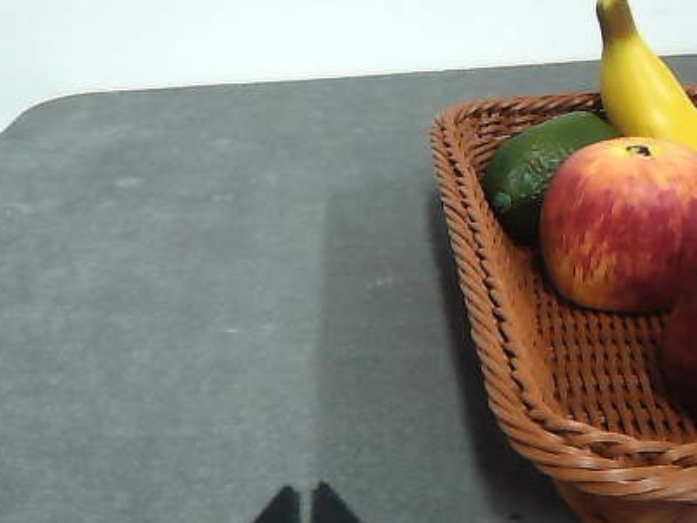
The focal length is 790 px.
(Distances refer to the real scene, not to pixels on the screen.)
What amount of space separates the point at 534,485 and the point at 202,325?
17.3 centimetres

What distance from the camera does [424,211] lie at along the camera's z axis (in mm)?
470

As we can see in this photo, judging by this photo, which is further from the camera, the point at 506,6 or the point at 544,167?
the point at 506,6

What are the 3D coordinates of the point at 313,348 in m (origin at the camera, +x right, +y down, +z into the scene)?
(-0.016, 0.039, 0.353)

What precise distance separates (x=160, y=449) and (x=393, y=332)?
12.0 centimetres

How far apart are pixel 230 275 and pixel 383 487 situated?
172 mm

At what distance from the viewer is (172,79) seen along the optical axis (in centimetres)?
71.5

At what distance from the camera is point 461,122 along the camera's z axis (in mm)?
431

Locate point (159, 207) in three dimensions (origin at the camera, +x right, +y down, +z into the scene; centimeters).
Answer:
(-11.9, -3.4, 49.4)

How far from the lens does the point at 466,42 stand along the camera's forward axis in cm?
70.7

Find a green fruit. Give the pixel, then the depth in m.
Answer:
(543, 162), 0.378 m

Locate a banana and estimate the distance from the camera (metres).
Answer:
(687, 127), 0.382 metres

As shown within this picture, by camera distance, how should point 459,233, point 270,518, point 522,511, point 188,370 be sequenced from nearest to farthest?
point 270,518
point 522,511
point 459,233
point 188,370

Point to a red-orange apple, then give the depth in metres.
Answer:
(626, 221), 0.316 metres

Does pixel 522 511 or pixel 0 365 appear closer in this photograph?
pixel 522 511

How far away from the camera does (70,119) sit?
67.1 centimetres

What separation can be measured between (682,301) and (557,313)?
0.229 feet

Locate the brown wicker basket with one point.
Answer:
(570, 421)

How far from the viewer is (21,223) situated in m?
0.482

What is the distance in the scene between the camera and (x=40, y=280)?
417mm

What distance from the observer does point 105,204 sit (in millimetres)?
501
